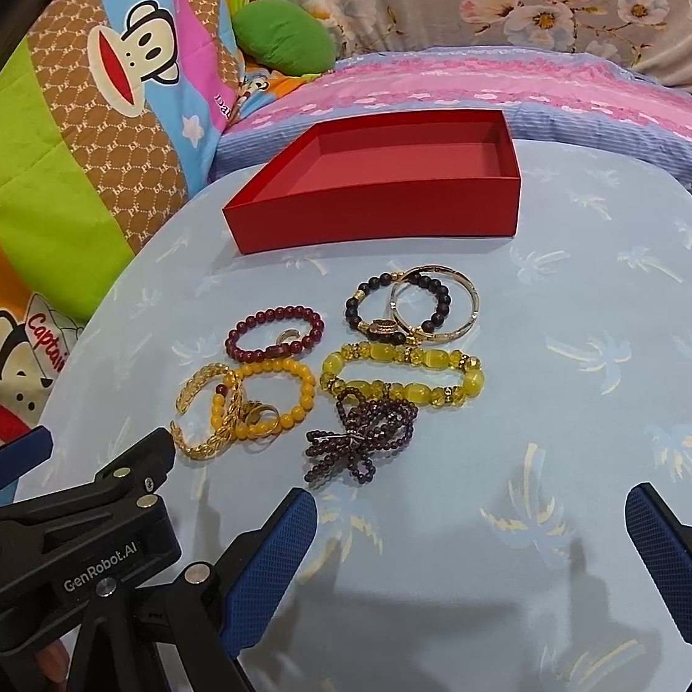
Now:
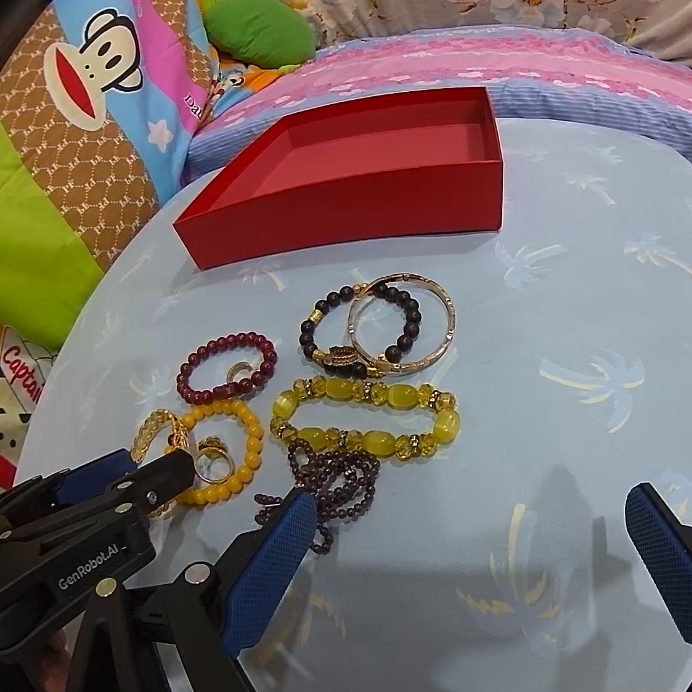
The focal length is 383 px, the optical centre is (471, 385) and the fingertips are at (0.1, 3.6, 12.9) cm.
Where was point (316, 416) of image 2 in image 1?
[361, 373]
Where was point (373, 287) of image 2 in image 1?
[408, 275]
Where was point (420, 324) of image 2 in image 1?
[450, 305]
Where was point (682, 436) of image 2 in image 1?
[662, 401]
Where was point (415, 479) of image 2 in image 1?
[447, 422]
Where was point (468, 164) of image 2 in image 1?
[487, 179]
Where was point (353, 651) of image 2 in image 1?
[387, 568]
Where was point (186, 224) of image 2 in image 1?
[232, 211]
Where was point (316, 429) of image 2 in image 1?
[363, 382]
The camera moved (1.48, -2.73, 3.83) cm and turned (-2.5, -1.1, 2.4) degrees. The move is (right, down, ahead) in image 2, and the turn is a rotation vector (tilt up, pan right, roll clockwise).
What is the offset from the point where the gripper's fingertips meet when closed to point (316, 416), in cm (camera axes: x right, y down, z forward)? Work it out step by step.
Match in image 1: (361, 373)
Lens distortion: small
Corrected for the turn = (361, 373) rotated by (2.5, 1.1, -2.4) degrees = (368, 361)
Disparity in y = 361 - 416 = -55 px
Pixels from centre = 361 - 385 = -24 px
Depth = (focal length * move down - pixels from centre * move ahead) / disparity = (383 * (-2.73) - (-24) * 3.83) / (-55) = (-1045.59 - (-91.92)) / (-55) = -953.67 / (-55) = 17.3 cm
Right of the camera ~ -7.5 cm
Down from the camera ~ 1.5 cm
From the fingertips = (right, down, depth) - fingertips = (-7.5, 1.5, 17.3) - (0.1, 3.6, 12.9) = (-7.6, -2.1, 4.4) cm
Between the fingers? no
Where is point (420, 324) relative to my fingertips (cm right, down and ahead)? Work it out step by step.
Match in image 1: (450, 305)
Lens distortion: small
Corrected for the turn = (450, 305) rotated by (2.5, 1.1, -2.4) degrees = (453, 288)
Disparity in y = 288 - 324 = -36 px
Pixels from centre = 288 - 385 = -97 px
Depth = (focal length * move down - pixels from centre * move ahead) / disparity = (383 * (-2.73) - (-97) * 3.83) / (-36) = (-1045.59 - (-371.51)) / (-36) = -674.08 / (-36) = 18.7 cm
Right of the camera = (x - centre x) * depth / focal length = (420 - 471) * 18.7 / 383 = -2.5 cm
Down from the camera = (y - centre y) * depth / focal length = (324 - 385) * 18.7 / 383 = -3.0 cm
From the fingertips = (right, down, depth) - fingertips = (-2.5, -3.0, 18.7) - (0.1, 3.6, 12.9) = (-2.6, -6.6, 5.8) cm
Between the fingers? no
